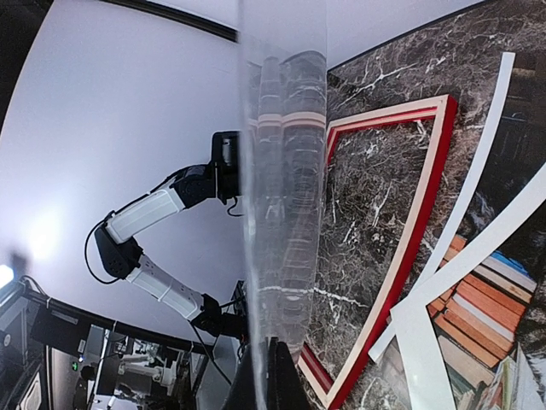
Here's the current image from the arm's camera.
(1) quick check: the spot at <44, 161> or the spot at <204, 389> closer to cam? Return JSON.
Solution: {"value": "spot at <44, 161>"}
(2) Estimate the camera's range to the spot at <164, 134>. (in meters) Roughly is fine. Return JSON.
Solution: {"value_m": 0.81}
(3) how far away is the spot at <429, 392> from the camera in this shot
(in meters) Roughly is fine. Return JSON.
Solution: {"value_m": 0.21}
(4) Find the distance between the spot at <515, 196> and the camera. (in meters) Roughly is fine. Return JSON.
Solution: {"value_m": 0.20}
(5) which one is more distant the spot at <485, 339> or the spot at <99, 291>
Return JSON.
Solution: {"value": "spot at <99, 291>"}
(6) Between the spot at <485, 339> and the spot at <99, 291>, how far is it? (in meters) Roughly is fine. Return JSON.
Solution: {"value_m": 1.00}
